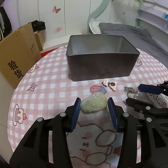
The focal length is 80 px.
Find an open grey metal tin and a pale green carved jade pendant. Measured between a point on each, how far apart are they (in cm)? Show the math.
Open grey metal tin: at (102, 57), depth ≈ 12.9 cm
Pale green carved jade pendant: at (94, 104), depth ≈ 11.4 cm
Gap across the image ≈ 7.5 cm
Depth gap = 12.9 - 11.4 = 1.5 cm
Straight-line distance = √(gap across the image² + depth gap²) = √(7.5² + 1.5²) = 7.6 cm
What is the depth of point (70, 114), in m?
0.079
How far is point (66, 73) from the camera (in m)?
0.179
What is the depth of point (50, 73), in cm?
17.7
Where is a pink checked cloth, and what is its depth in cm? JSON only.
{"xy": [48, 82], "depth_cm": 16.0}
